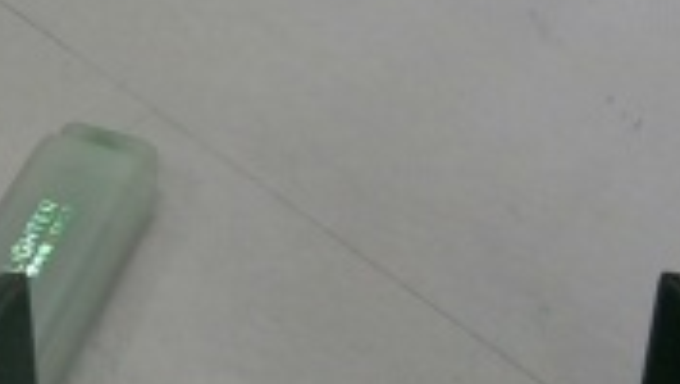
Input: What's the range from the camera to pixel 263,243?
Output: 6.5 in.
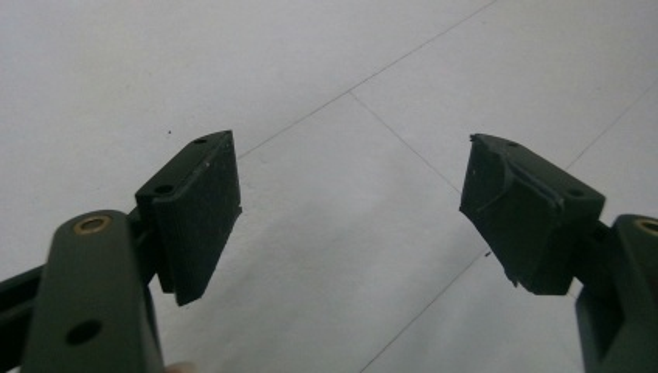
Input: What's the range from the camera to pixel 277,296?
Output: 4.8 in.
